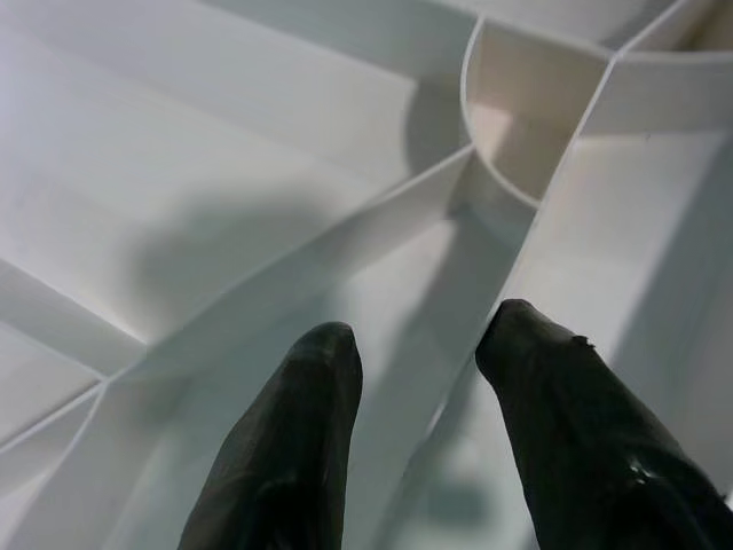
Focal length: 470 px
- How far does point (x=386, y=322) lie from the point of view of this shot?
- About 13.9 centimeters.
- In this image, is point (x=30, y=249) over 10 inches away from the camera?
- no
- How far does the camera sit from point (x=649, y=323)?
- Looks like 12.5 centimeters.
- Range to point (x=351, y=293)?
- It's roughly 14.0 centimeters from the lens.
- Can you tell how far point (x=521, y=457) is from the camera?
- Its depth is about 7.7 centimeters.
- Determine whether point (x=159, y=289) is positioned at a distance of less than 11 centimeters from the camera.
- no
